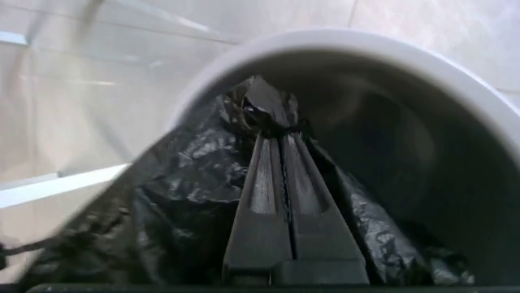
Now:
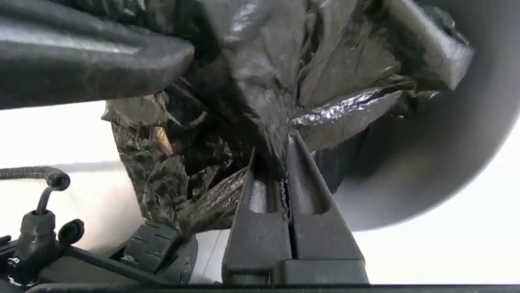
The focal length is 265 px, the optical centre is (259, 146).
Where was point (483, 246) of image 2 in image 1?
out of view
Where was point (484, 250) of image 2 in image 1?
out of view
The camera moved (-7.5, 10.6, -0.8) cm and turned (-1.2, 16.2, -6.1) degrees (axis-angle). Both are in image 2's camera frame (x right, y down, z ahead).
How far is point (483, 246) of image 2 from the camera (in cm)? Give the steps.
In image 1: out of view, so can't triangulate
Estimated depth ~ 40.1 cm
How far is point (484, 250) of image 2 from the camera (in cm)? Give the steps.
In image 1: out of view, so can't triangulate
Estimated depth ~ 40.1 cm
